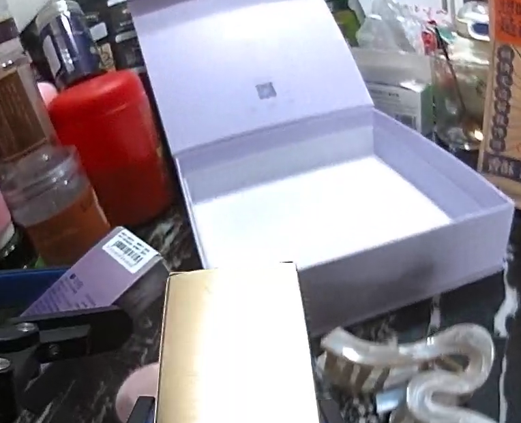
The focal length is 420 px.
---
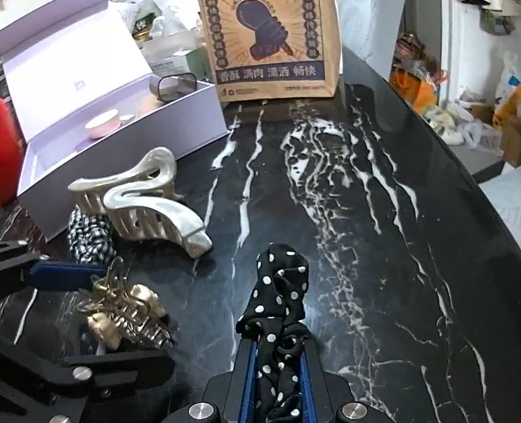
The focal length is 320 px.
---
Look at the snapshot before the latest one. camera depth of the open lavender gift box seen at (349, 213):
37.6 cm
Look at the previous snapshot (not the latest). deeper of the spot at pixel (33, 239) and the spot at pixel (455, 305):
the spot at pixel (33, 239)
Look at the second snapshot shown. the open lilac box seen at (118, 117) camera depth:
39.9 cm
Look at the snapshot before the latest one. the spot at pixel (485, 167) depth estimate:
34.7 cm
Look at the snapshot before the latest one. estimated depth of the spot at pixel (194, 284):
13.5 cm
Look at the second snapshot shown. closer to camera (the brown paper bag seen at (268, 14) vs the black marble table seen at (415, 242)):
the black marble table
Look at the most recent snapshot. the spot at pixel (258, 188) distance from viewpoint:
25.1 cm
